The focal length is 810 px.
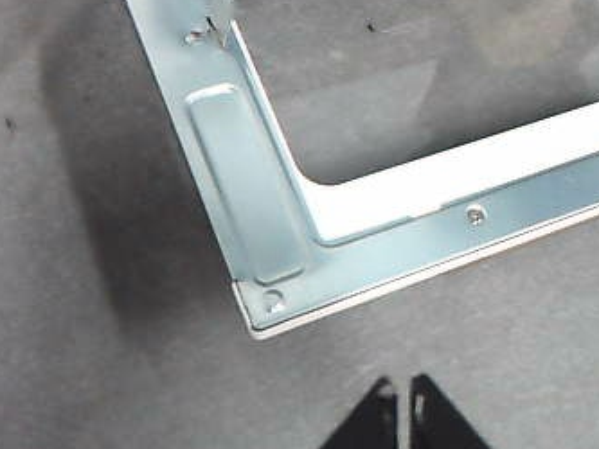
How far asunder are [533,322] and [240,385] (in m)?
0.112

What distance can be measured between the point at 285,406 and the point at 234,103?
106mm

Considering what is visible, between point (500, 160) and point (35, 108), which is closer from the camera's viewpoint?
point (500, 160)

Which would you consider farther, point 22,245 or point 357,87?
point 357,87

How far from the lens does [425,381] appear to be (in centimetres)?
12.2

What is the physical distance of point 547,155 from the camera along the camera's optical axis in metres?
0.290

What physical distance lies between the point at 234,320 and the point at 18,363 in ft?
0.230

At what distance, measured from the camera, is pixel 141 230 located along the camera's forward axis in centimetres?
30.5

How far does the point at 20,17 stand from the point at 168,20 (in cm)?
7.4

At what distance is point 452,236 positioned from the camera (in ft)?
0.888

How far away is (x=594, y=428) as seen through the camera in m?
0.294

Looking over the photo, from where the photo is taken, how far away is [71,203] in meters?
0.306

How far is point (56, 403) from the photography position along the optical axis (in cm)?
28.1

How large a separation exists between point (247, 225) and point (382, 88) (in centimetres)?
10.7

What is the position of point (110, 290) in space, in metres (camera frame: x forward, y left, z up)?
(0.296, 0.065, -0.023)

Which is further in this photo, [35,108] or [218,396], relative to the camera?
[35,108]

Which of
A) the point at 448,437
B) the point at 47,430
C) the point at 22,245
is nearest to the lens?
the point at 448,437

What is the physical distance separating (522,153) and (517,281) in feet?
0.176

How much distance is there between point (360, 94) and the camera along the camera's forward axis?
1.097ft

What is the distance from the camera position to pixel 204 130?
0.274m

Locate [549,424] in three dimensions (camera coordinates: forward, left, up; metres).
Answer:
(0.293, -0.091, -0.074)

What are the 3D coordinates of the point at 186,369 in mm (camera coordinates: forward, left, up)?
(289, 38, -50)

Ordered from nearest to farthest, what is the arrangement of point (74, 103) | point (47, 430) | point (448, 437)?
point (448, 437) → point (47, 430) → point (74, 103)
